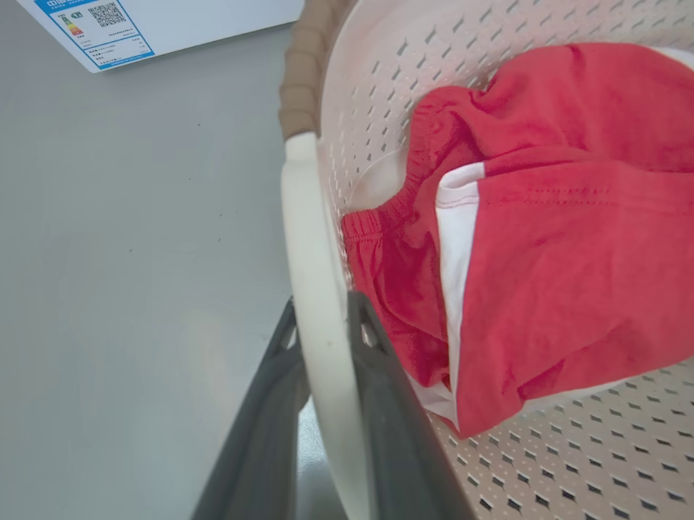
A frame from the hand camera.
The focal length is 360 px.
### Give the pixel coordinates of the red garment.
(x=597, y=238)

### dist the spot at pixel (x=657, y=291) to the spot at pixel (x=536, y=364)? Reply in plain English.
Around 2.4 inches.

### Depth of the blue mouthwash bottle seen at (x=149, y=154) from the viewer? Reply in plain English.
I'd need a view that shows the blue mouthwash bottle, and this one doesn't.

